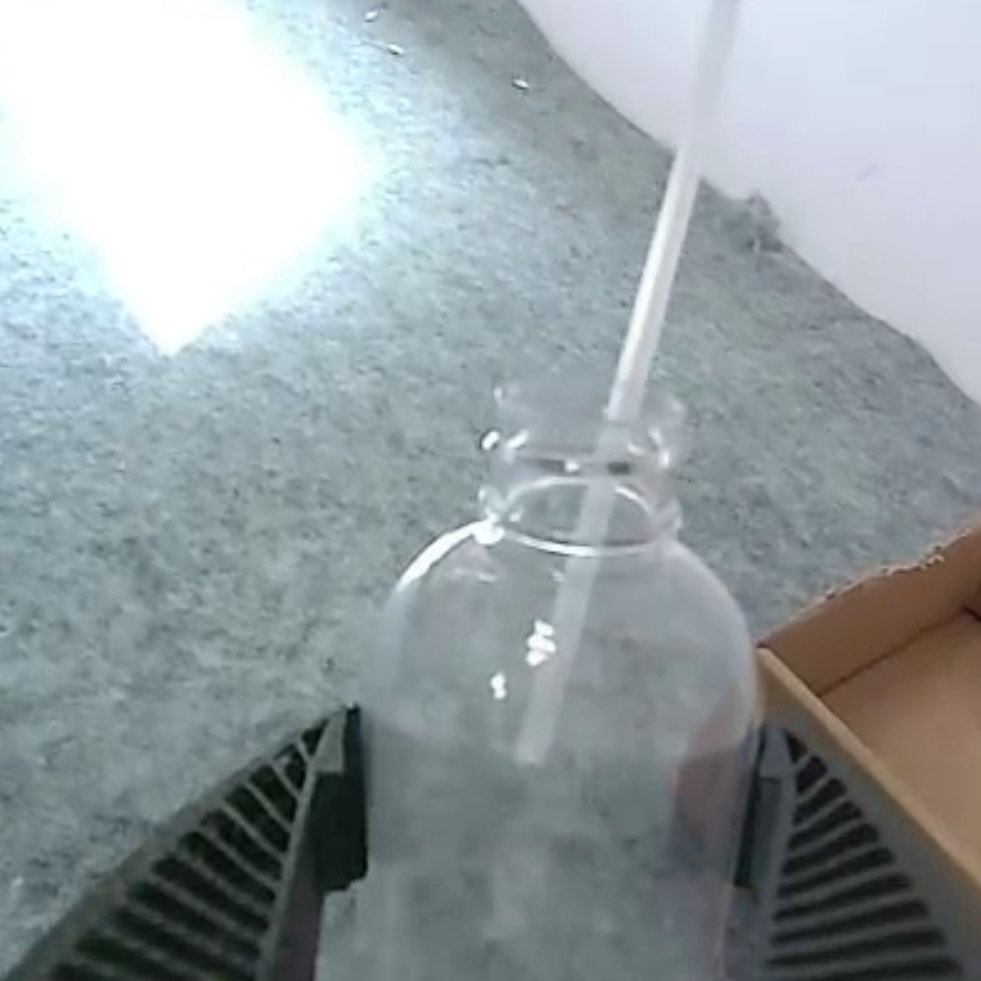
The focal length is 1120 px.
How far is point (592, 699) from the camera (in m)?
0.114
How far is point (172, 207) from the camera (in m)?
0.366
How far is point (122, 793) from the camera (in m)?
0.227
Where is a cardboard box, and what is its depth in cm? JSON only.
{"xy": [895, 718], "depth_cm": 30.3}
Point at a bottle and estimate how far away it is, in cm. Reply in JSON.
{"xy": [547, 890], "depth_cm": 11.8}
